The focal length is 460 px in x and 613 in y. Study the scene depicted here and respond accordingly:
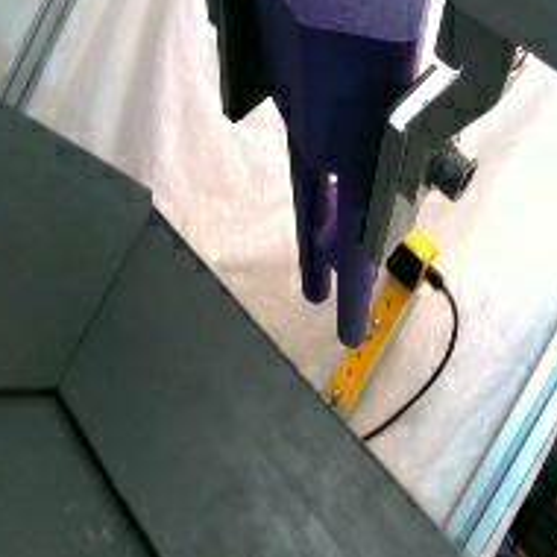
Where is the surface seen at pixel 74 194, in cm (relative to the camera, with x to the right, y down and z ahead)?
(-22.5, -6.9, 50.4)

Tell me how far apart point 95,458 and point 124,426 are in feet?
0.11

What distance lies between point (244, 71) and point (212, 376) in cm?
38.9

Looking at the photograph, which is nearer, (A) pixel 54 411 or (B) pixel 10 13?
(A) pixel 54 411

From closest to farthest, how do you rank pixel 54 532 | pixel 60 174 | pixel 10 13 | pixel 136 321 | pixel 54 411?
pixel 54 532
pixel 54 411
pixel 60 174
pixel 136 321
pixel 10 13

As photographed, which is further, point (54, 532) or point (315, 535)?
point (315, 535)

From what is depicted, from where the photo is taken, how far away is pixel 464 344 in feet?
1.78

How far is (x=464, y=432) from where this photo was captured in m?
0.53

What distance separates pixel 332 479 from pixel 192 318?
20.8 centimetres

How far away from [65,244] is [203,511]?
254mm

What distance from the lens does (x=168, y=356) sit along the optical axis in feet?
1.66

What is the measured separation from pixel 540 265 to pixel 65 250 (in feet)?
1.75

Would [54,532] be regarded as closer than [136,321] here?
Yes

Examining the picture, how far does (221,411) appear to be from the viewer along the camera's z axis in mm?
480

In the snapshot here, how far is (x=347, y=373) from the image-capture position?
555 millimetres

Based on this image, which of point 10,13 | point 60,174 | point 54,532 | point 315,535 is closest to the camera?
point 54,532

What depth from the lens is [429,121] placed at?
0.349ft

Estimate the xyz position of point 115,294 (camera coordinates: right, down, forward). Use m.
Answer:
(-0.191, 0.014, 0.542)

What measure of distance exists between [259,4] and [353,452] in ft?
1.34

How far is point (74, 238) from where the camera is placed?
0.50 metres

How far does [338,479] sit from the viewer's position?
459mm

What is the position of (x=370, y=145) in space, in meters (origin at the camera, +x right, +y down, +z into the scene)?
(0.026, -0.029, 0.130)

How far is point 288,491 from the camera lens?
0.45 meters
